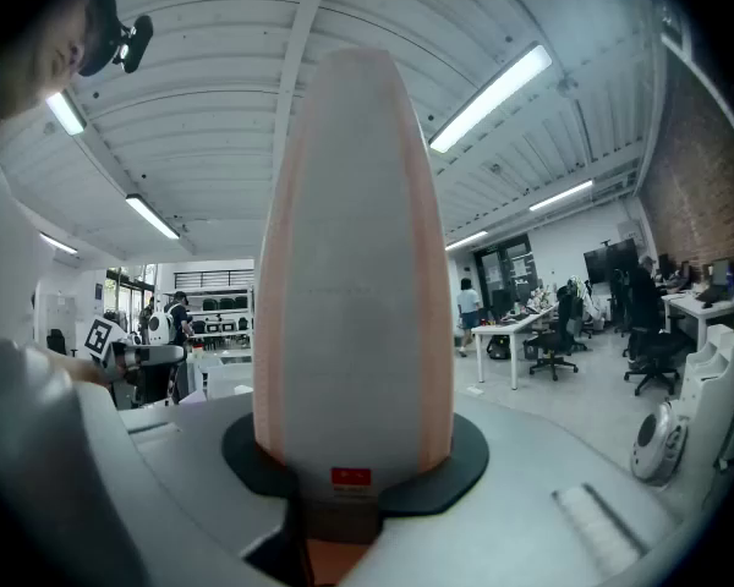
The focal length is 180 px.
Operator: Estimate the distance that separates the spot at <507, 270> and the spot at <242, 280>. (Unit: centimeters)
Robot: They're about 1040.0 cm apart.
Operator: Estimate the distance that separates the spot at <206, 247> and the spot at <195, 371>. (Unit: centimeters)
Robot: They're about 275.8 cm apart.
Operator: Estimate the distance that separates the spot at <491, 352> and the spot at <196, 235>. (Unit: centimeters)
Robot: They're about 606.3 cm apart.
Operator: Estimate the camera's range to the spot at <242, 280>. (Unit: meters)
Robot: It's roughly 7.682 m from the lens.
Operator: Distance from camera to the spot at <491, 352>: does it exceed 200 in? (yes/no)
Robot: No
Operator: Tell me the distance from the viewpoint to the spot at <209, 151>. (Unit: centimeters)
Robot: Maybe 119.9 cm.
